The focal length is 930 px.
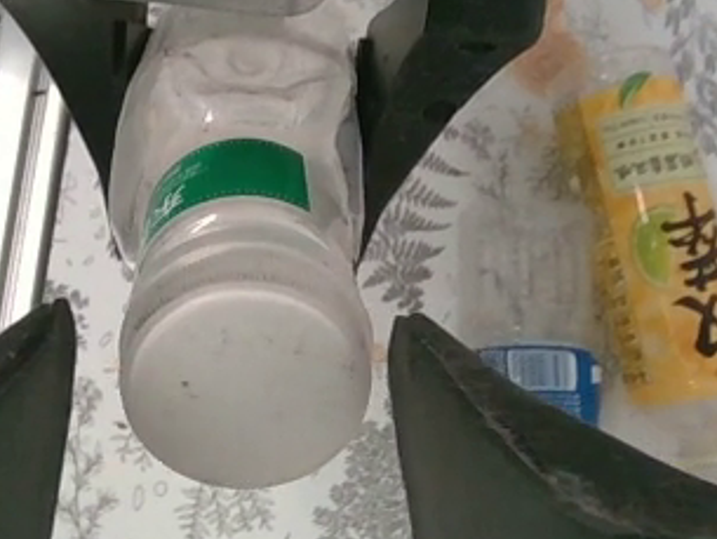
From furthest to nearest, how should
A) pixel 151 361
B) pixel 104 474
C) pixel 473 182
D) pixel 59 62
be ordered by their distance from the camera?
pixel 473 182 → pixel 104 474 → pixel 59 62 → pixel 151 361

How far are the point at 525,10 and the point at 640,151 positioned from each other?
0.998ft

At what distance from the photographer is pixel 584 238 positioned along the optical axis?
0.508 metres

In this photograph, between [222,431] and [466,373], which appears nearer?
[466,373]

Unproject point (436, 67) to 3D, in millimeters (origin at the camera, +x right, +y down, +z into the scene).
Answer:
(15, -41, 189)

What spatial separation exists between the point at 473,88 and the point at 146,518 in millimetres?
307

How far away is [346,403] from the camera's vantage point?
14.8 centimetres

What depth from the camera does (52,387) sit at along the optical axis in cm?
12.9

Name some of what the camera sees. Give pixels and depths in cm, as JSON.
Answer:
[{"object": "white cap", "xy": [245, 380], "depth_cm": 14.4}]

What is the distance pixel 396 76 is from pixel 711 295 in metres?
0.296

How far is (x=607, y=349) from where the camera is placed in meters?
0.498

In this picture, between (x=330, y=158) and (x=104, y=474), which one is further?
(x=104, y=474)

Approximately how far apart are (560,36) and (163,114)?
38.7 cm

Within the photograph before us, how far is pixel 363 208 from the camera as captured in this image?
23.2 cm

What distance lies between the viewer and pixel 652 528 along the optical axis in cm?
6.8

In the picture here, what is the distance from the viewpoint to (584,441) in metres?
0.097

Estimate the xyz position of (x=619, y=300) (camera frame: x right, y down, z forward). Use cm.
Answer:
(12.3, 1.4, 46.3)

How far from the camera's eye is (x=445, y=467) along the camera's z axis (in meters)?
0.113
